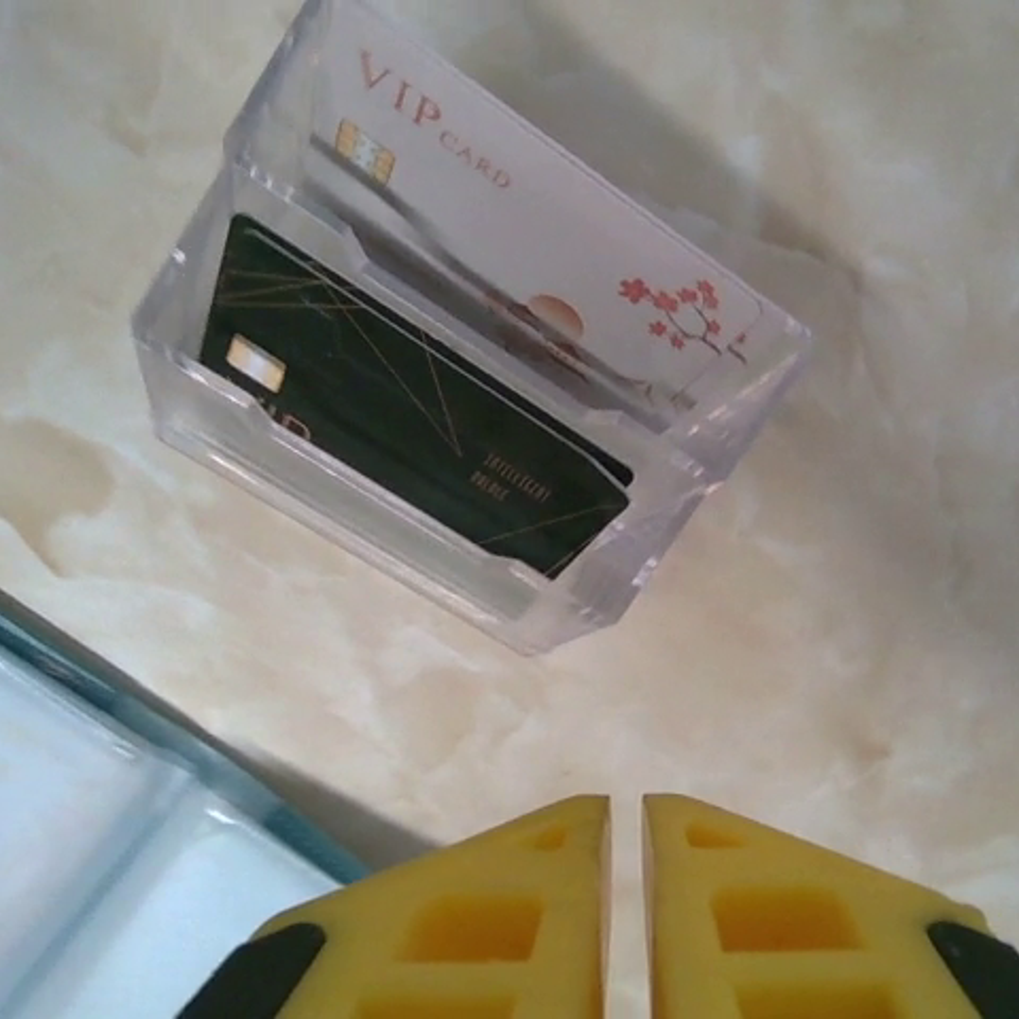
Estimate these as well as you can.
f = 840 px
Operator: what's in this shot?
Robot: A wrist-camera view of yellow gripper fingers near a clear plastic holder with a dark card and a white card in it, on a marbled surface, with a pale glassy object at the lower left.
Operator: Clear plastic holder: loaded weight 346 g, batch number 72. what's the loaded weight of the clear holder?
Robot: 346 g
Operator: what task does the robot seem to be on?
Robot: Probably picking or placing a card
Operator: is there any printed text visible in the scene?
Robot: Yes, there is printed text visible.
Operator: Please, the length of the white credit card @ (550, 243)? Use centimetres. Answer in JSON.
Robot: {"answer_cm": 9}
